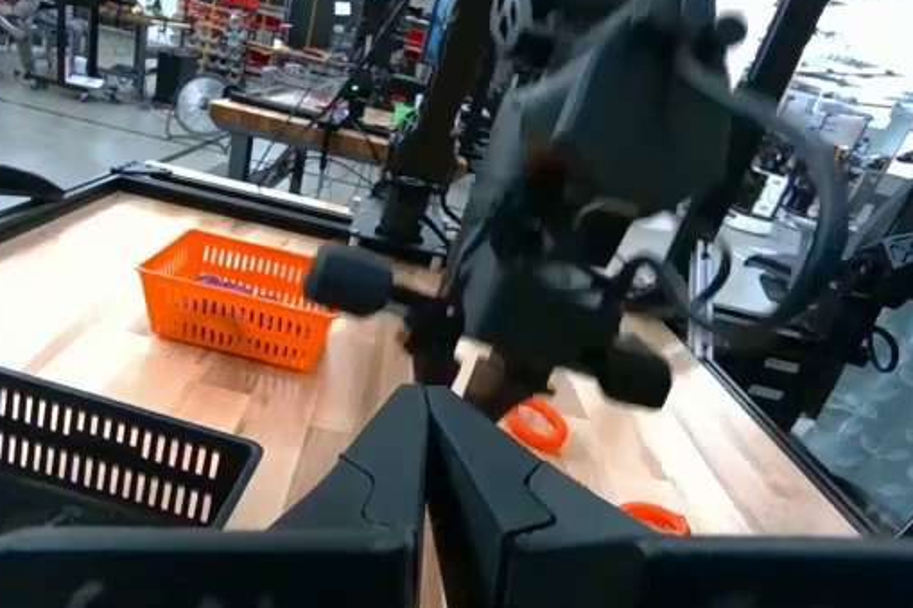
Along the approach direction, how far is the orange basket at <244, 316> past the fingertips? 0.305 metres more.
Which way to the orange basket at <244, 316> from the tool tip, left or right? The answer is left.
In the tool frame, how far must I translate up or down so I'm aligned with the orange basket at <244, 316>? The gripper should go 0.091 metres down.
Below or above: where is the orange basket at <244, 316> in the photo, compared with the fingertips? The orange basket at <244, 316> appears above the fingertips in the photo.
